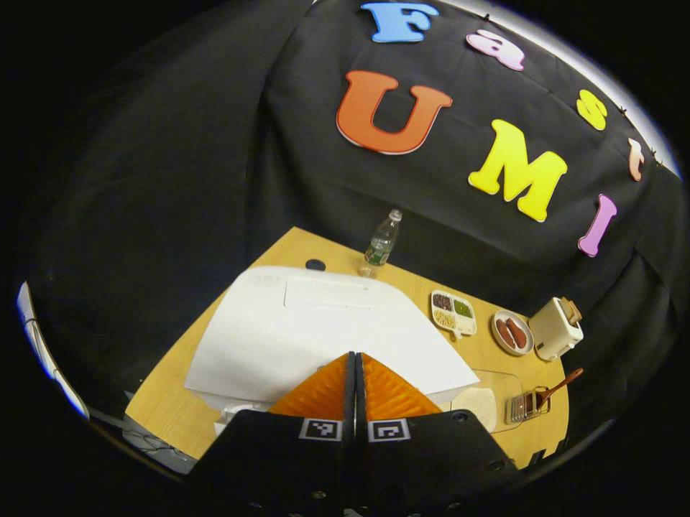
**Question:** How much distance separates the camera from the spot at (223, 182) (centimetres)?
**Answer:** 58.4 centimetres.

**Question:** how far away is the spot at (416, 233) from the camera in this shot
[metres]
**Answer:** Looks like 0.668 metres.

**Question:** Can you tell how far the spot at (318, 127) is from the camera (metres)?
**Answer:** Maybe 0.550 metres.

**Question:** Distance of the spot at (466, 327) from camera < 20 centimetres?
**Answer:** no

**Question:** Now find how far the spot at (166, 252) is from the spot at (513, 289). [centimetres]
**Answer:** Straight line: 120.6 centimetres.

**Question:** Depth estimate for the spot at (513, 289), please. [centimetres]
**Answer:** 70.7 centimetres from the camera.

